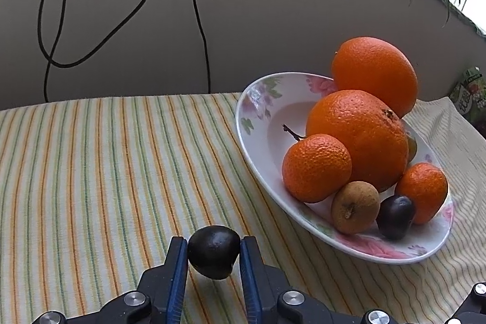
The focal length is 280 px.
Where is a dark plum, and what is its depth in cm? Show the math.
Location: (213, 252)
Endpoints: (202, 274), (222, 225)
Apparent size = √((222 − 202)² + (274 − 225)²) = 53 px
Physical size ≈ 2.3 cm
Depth = focal length × physical size / apparent size = 280 × 2.3 / 53 = 12.2 cm
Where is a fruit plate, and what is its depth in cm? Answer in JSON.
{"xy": [265, 124], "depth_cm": 18.8}
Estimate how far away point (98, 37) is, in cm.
28.7
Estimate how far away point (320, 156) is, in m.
0.131
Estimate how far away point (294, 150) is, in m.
0.139
